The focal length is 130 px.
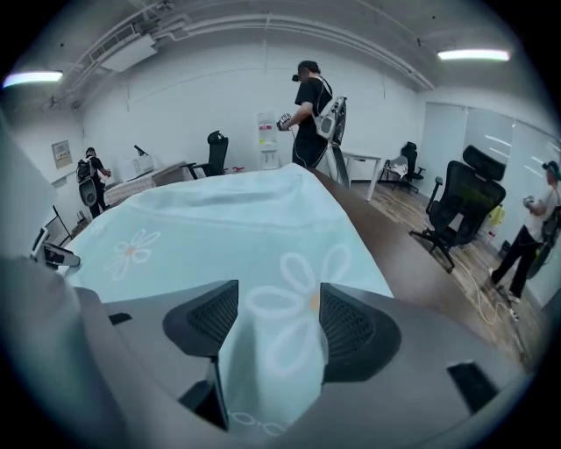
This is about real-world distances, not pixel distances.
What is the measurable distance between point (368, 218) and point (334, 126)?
95.9cm

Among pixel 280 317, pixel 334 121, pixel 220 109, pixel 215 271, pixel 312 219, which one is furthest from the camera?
pixel 220 109

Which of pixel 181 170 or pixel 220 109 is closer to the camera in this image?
pixel 220 109

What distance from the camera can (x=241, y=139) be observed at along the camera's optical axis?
6.400ft

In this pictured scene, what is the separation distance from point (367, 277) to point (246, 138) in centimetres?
236.9

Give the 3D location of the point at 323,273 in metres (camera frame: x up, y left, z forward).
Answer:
(-0.068, -0.058, 0.157)

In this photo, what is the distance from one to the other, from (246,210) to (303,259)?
0.587 feet

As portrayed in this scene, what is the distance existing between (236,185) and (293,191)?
207 millimetres

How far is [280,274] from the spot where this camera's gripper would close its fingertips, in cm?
6.1

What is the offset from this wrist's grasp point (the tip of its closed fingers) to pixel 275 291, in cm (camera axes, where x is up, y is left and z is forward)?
(-3.2, -0.5, 3.9)

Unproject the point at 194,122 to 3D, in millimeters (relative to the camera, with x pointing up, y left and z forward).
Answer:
(1575, 1343, 1649)

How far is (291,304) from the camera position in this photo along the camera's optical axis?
0.428 feet

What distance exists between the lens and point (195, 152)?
74.93 inches

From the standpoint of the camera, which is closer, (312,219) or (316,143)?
(312,219)

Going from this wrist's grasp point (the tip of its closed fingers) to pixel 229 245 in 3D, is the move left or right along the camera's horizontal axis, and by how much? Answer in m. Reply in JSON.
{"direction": "left", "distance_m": 0.074}

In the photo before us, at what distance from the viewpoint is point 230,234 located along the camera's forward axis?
0.235m

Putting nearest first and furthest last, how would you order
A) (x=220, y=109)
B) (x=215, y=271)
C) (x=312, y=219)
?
(x=215, y=271) < (x=312, y=219) < (x=220, y=109)

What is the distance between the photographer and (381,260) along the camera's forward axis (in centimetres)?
17.1

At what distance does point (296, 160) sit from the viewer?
118.0 cm

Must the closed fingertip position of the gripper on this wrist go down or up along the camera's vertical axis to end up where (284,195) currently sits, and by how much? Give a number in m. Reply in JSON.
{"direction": "up", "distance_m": 0.116}

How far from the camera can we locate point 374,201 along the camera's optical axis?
1.978 m

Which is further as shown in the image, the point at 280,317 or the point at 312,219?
the point at 312,219

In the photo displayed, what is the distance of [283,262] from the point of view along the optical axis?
17.9 centimetres

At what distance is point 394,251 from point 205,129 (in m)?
2.574

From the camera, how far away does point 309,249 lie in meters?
0.190

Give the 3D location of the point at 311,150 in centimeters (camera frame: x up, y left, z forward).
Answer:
(61.2, -30.3, 107.5)

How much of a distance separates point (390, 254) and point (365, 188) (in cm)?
281.7
